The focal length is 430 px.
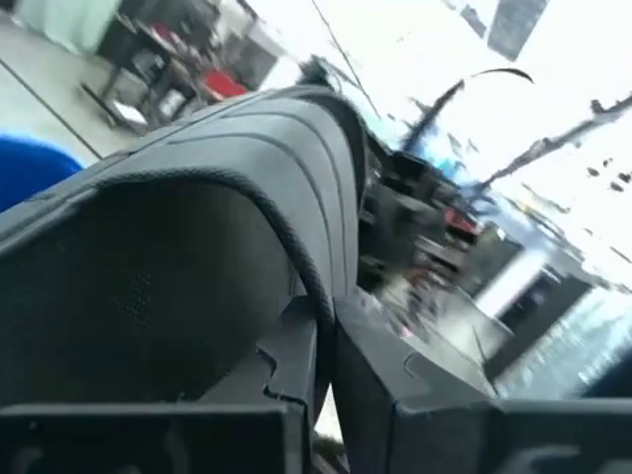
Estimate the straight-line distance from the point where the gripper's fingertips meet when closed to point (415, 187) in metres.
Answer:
0.306

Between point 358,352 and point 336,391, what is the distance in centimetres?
1.9

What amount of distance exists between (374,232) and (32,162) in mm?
417

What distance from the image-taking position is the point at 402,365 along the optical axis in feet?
0.232

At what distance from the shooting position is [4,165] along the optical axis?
0.464 meters

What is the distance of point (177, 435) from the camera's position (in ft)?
0.113

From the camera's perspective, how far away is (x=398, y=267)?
381mm

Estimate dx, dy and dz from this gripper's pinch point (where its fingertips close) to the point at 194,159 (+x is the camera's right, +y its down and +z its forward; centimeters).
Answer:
(-2.8, -3.6, -1.9)

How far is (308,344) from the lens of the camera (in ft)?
0.255

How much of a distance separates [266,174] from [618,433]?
0.073 metres

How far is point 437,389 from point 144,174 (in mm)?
68

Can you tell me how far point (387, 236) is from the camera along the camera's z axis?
0.372 m

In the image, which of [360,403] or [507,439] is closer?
[507,439]

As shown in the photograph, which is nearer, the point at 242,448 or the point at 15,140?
the point at 242,448

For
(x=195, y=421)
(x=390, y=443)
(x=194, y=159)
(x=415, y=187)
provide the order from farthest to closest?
(x=415, y=187) → (x=194, y=159) → (x=390, y=443) → (x=195, y=421)

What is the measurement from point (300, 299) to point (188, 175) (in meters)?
0.039

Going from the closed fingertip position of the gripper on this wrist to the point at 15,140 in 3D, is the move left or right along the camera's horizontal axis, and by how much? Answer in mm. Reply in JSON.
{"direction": "left", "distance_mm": 345}

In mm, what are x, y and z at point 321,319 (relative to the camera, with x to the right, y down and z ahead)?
(1, 18, 93)

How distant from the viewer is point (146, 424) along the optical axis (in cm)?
3.4

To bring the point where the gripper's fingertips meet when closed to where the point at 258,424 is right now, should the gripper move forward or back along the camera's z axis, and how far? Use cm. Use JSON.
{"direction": "back", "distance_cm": 7.6}

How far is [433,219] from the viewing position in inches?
15.62

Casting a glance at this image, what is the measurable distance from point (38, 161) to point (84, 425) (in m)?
0.567

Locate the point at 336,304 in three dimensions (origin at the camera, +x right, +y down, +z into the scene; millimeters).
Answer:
(4, 16, 99)

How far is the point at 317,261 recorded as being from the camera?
0.320 feet

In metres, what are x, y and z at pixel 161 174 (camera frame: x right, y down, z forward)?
(-0.032, -0.013, 0.086)

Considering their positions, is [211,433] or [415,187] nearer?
[211,433]

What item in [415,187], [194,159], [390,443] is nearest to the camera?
[390,443]
